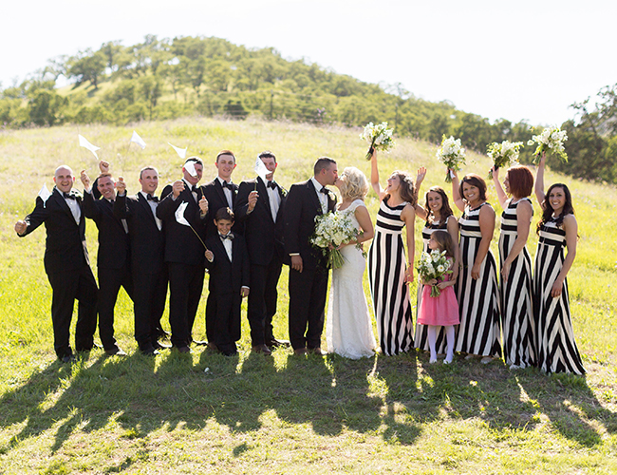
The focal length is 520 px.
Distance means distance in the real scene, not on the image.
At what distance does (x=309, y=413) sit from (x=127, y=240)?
11.4 ft

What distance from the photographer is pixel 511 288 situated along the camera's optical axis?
671cm

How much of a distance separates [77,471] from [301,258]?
3575 millimetres

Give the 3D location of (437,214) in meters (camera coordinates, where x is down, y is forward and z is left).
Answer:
(-0.31, 7.02, -1.73)

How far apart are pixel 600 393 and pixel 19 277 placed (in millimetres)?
10372

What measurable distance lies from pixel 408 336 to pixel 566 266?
2.25 metres

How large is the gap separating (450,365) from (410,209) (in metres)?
2.07

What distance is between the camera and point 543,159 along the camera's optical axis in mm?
7027

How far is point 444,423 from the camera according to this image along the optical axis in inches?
211

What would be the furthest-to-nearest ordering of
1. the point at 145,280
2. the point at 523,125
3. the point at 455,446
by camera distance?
1. the point at 523,125
2. the point at 145,280
3. the point at 455,446

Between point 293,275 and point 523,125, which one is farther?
point 523,125

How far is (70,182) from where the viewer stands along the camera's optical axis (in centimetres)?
701

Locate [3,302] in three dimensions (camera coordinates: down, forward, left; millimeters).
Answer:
(1164, 9344, 5465)

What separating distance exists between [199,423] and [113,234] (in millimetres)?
2949

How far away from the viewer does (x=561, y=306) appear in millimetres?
6445

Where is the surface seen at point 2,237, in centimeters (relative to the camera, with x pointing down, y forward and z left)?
(-1, 1352, 793)

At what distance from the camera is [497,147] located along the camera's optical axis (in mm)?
7223

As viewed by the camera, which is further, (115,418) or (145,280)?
(145,280)

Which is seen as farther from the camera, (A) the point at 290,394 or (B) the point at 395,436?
(A) the point at 290,394

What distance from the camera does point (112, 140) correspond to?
915 inches

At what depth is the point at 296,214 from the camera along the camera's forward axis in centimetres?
696

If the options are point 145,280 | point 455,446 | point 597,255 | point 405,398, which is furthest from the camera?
point 597,255

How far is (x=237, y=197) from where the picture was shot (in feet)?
23.4
